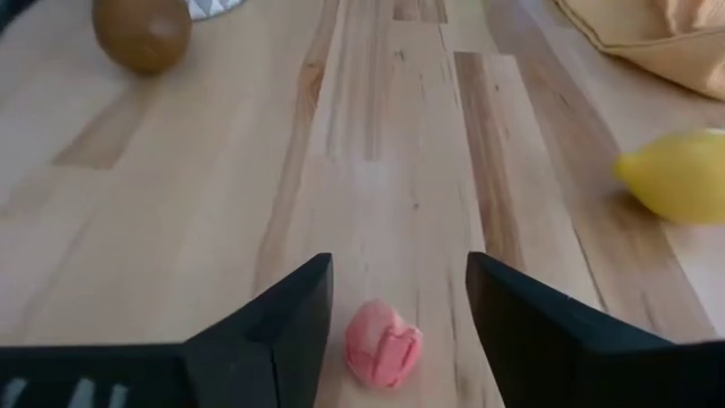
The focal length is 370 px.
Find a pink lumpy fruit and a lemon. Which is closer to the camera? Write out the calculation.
Pink lumpy fruit: at (383, 340), depth: about 11.9 cm
Lemon: at (671, 173), depth: about 16.3 cm
Depths: 11.9 < 16.3
Answer: pink lumpy fruit
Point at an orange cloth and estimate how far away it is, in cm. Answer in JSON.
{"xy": [663, 33], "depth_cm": 24.8}
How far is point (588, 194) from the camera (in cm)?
19.1
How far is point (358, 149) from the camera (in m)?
0.20
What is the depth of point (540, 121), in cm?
22.6
